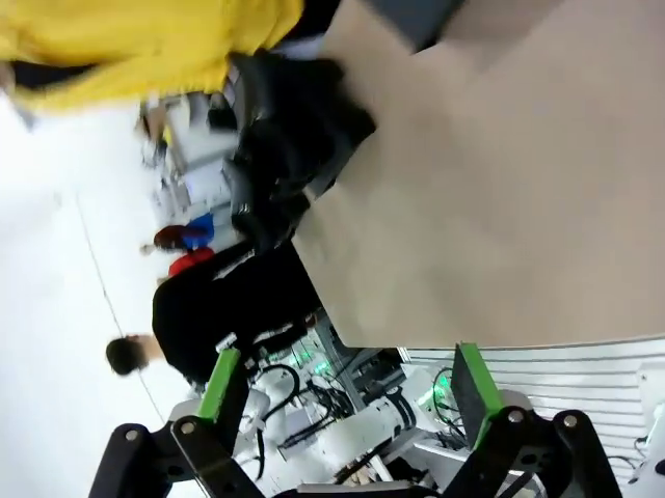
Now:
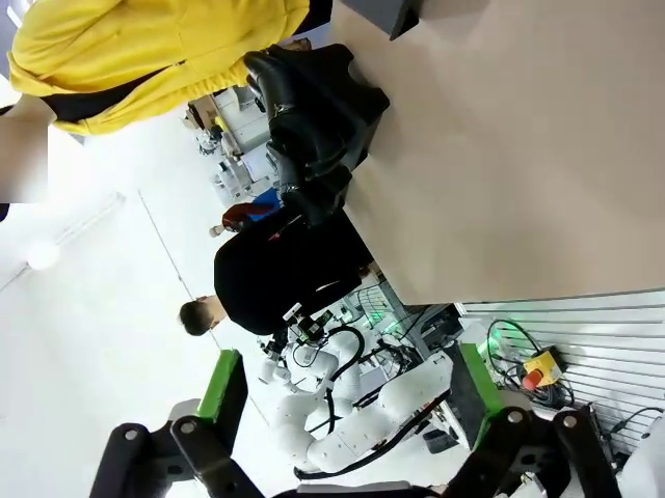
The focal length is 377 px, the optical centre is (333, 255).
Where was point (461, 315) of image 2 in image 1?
[404, 362]
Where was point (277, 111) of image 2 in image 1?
[254, 119]
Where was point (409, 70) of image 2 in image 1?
[409, 94]
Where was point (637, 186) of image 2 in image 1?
[651, 233]
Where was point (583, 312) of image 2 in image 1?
[546, 364]
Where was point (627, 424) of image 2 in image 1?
hidden
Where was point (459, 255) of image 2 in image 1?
[425, 298]
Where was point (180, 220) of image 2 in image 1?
[112, 233]
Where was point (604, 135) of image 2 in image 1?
[624, 180]
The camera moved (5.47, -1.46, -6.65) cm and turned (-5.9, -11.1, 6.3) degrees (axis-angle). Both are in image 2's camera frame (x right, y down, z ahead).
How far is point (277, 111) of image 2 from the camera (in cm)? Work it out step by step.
In image 1: (254, 119)
Lens distortion: too large to triangulate
Depth ≈ 63.6 cm
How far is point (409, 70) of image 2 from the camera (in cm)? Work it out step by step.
In image 1: (409, 94)
Lens distortion: too large to triangulate
Depth ≈ 49.2 cm
